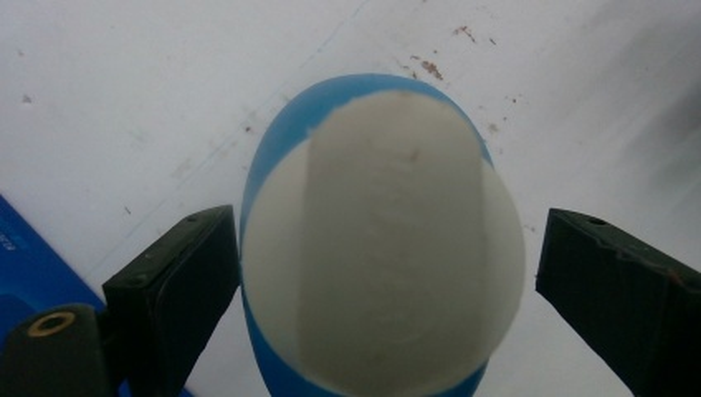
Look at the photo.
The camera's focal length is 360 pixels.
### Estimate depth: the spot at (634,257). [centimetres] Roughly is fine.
~7 cm

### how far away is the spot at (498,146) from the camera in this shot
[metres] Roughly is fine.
~0.23 m

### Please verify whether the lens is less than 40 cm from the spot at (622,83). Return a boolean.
true

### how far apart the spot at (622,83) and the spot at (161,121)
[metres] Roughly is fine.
~0.30 m

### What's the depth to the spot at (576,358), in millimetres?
~225 mm

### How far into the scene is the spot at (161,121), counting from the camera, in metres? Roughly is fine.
~0.23 m

